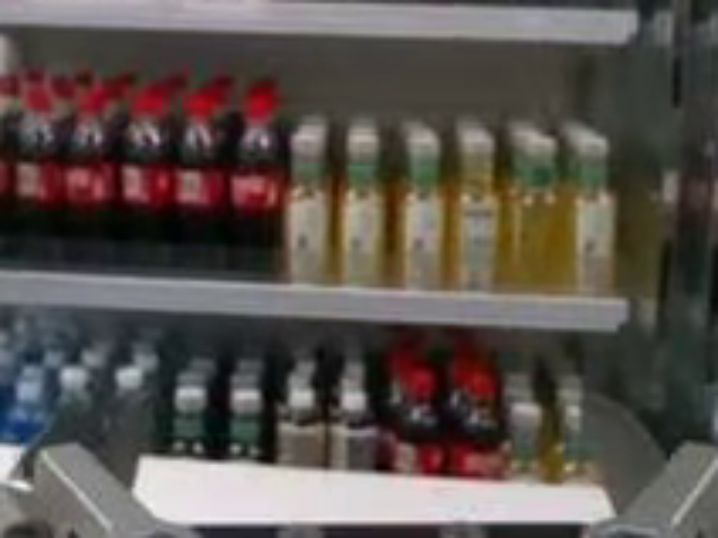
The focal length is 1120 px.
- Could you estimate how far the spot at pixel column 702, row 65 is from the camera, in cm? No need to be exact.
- It's roughly 126 cm from the lens.
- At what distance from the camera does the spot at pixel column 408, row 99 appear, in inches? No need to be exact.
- That's 65 in.
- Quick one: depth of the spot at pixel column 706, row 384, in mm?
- Around 1324 mm.
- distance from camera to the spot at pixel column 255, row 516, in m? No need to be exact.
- Looks like 0.59 m.
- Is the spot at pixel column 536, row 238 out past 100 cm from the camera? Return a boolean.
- True
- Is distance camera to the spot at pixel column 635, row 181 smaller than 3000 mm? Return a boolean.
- True
